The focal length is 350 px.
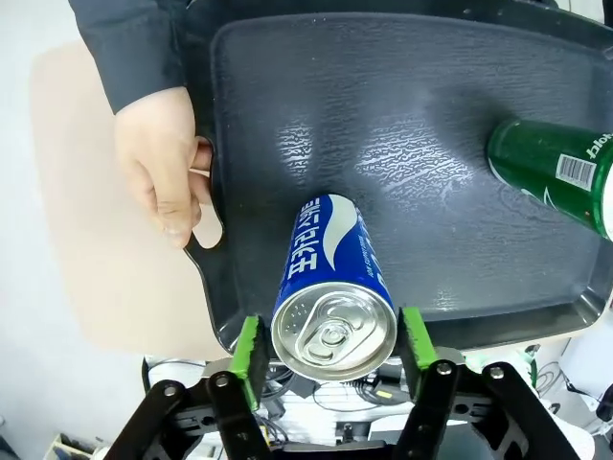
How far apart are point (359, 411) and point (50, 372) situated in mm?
2475

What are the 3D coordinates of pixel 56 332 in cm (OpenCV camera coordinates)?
(-167.1, 65.1, 182.5)

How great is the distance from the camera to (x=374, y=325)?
0.128 m

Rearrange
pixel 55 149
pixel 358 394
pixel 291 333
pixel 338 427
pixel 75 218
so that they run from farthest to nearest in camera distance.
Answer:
pixel 338 427 → pixel 358 394 → pixel 75 218 → pixel 55 149 → pixel 291 333

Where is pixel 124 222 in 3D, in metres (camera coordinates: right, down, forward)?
(-0.299, -0.019, 0.519)

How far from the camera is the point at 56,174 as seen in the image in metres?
0.489

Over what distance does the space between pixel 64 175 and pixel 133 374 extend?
1.879m

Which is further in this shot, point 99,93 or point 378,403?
point 378,403

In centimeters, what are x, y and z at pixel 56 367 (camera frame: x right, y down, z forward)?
(-186.9, 99.3, 197.2)

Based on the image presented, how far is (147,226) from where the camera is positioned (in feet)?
1.707

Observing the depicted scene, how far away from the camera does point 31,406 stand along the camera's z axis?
88.61 inches

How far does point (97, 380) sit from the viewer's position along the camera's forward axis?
1.979 m

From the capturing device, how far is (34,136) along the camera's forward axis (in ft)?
1.516

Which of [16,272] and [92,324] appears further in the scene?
[16,272]

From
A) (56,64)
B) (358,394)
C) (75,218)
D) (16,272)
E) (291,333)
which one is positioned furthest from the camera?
(16,272)

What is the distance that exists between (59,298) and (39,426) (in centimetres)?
213.1

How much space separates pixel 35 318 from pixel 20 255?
19.34 inches

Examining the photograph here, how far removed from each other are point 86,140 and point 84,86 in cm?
8.8

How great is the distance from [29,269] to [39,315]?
1.176 ft

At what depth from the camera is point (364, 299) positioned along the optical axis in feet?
0.422

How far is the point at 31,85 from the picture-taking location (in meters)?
0.428

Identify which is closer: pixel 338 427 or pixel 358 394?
pixel 358 394

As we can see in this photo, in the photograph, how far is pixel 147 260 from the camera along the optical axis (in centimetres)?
54.2
